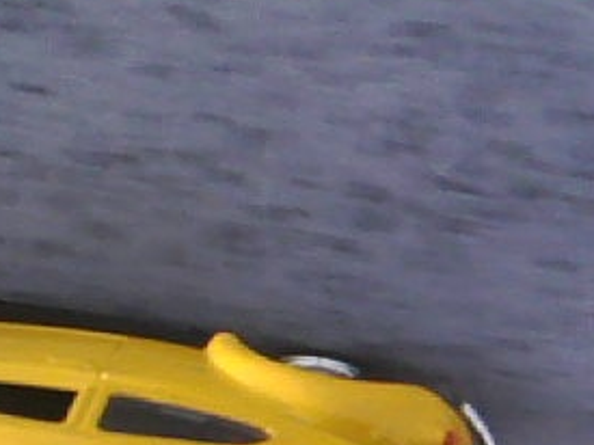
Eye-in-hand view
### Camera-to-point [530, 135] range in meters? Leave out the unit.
0.142

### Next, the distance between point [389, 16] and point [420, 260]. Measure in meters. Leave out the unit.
0.032

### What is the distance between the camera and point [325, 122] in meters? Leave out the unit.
0.143

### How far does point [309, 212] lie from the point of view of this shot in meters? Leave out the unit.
0.144

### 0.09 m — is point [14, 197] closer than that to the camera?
nope

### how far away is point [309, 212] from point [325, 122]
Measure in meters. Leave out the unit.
0.012

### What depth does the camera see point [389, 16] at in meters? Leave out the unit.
0.141

